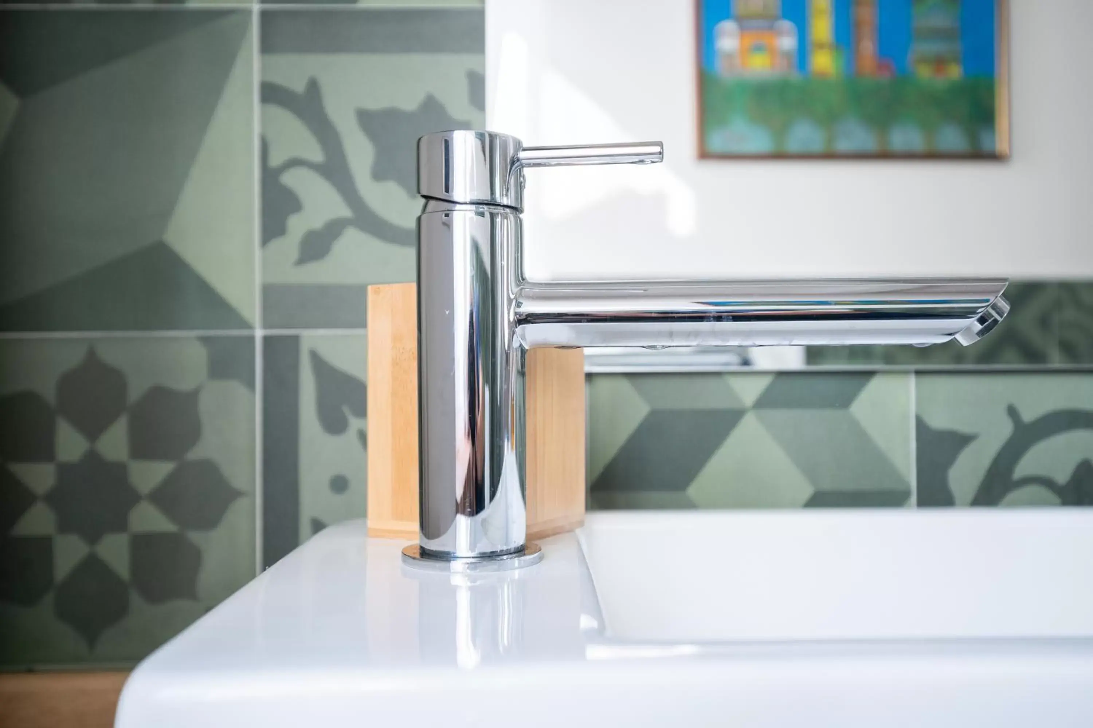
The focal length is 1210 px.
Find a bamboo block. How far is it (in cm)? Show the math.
Position in the image: (401, 424)
Opposite edges: (368, 383), (583, 473)
Size in pixels = sqrt((583 - 368)^2 + (473 - 383)^2) = 233 px
Real size ≈ 10.0 cm
Depth = focal length * real size / size in pixels = 1210 * 10.0 / 233 = 51.9 cm
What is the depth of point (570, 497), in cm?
52.7
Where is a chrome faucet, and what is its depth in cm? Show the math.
Position in the image: (587, 315)
Opposite edges: (421, 363), (1002, 280)
Size in pixels = sqrt((1002 - 421)^2 + (363 - 280)^2) = 587 px
Real size ≈ 21.5 cm
Depth = focal length * real size / size in pixels = 1210 * 21.5 / 587 = 44.3 cm
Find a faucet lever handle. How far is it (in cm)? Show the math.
Position in the image: (591, 154)
Opposite edges: (516, 157), (663, 152)
Size in pixels = sqrt((663 - 516)^2 + (157 - 152)^2) = 147 px
Real size ≈ 5.5 cm
Depth = focal length * real size / size in pixels = 1210 * 5.5 / 147 = 45.3 cm
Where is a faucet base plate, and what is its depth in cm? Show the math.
Position in the image: (473, 561)
Opposite edges: (402, 562), (541, 559)
Size in pixels = sqrt((541 - 402)^2 + (562 - 559)^2) = 139 px
Real size ≈ 5.1 cm
Depth = focal length * real size / size in pixels = 1210 * 5.1 / 139 = 44.4 cm
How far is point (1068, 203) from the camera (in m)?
0.69
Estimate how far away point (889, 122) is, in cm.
68.9
